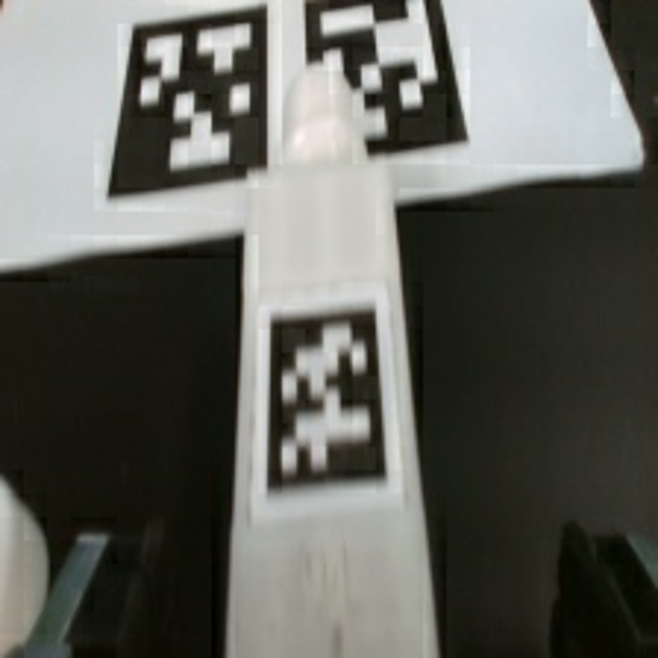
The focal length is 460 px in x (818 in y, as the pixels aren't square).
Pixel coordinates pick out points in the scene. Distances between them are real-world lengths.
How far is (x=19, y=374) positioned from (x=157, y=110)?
0.200 ft

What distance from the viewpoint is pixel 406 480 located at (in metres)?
0.074

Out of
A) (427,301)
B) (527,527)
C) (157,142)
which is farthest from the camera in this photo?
(157,142)

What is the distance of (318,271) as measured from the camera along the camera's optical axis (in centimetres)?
8.9

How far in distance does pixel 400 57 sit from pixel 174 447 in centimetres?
10.0

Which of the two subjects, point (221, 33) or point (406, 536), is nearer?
point (406, 536)

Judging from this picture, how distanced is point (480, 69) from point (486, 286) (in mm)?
50

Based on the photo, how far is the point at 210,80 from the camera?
15.6 cm

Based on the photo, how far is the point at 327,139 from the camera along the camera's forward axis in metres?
0.106

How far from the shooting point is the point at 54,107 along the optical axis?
0.155m

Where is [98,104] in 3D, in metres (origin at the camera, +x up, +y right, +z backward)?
(0.041, -0.078, -0.154)

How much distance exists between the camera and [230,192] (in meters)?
0.138

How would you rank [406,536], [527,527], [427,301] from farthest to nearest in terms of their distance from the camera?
1. [427,301]
2. [527,527]
3. [406,536]

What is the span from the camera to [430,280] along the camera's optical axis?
12.5 cm

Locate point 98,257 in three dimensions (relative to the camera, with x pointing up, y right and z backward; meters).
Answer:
(0.011, -0.067, -0.133)

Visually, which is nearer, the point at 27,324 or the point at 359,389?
the point at 359,389

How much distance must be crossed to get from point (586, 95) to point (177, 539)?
138 mm

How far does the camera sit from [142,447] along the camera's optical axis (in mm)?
112

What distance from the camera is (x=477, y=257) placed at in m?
0.126

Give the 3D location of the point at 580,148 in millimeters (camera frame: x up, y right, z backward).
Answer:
(29, 73, -138)

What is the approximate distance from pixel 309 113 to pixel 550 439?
0.071 metres

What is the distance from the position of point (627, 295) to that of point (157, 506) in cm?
12.0

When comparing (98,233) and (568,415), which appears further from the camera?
(98,233)
